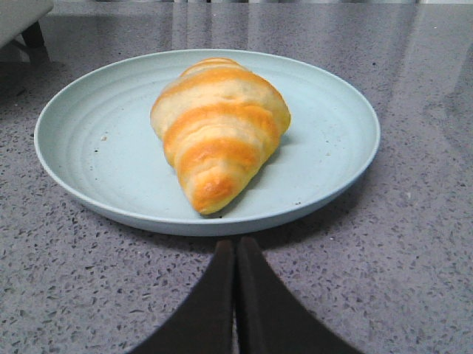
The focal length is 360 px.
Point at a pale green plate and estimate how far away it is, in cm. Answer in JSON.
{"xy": [97, 147], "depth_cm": 23.7}
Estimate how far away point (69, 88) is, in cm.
25.0
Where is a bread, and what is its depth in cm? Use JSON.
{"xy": [219, 130], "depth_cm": 19.3}
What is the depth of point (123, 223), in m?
0.173
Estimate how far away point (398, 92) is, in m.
0.320
